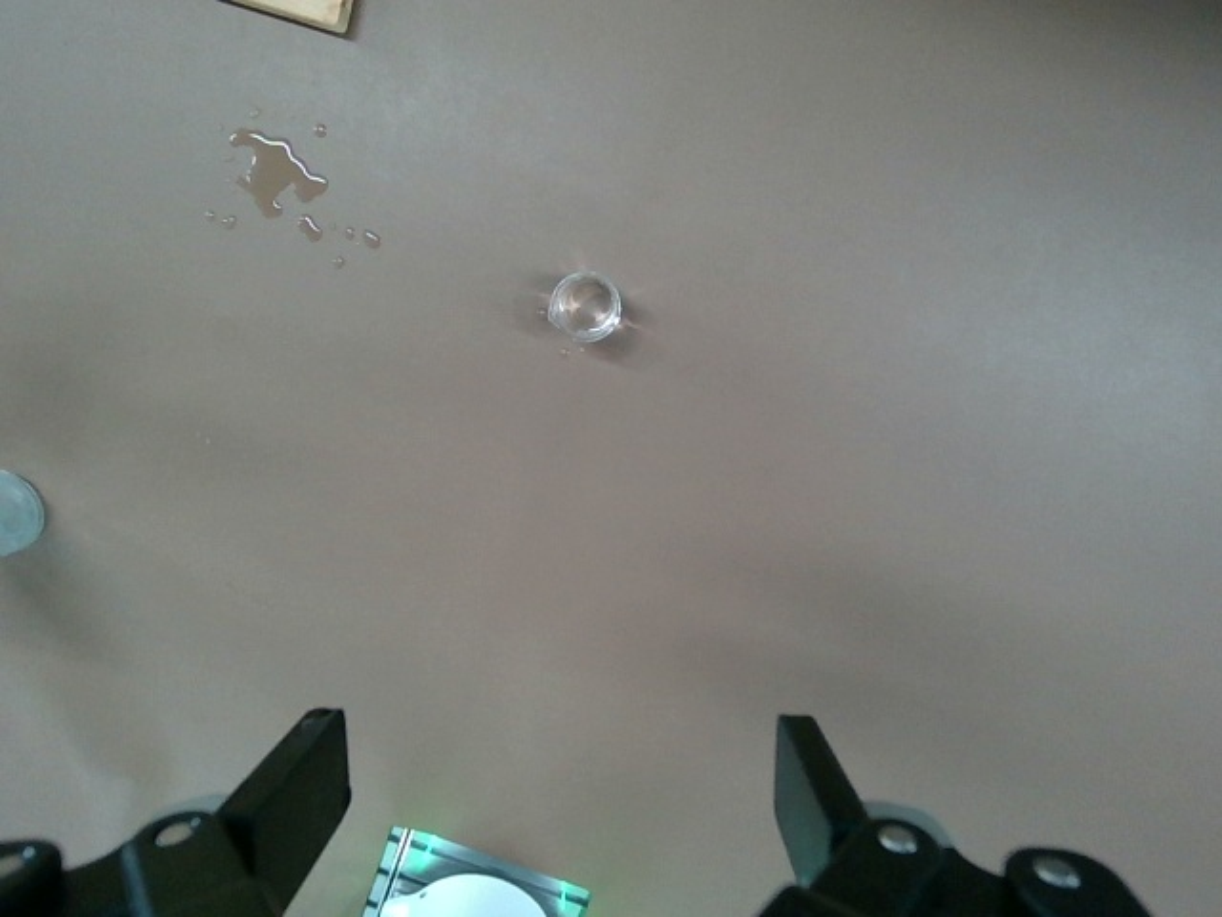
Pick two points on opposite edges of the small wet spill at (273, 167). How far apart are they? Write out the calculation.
Physical span ≈ 4.7 cm
Endpoints: (249, 192), (291, 150)
Apparent span = √((291 − 249)² + (192 − 150)²) = 59 px
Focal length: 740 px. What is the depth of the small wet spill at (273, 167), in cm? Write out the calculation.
Distance from the camera = focal length × physical span / apparent span = 740 × 4.7 / 59 = 58.9 cm
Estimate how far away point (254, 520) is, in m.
0.628
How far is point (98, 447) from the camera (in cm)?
62.1
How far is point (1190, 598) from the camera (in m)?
0.601
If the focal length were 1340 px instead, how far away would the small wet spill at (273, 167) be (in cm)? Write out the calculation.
Distance from the camera = focal length × physical span / apparent span = 1340 × 4.7 / 59 = 106.7 cm
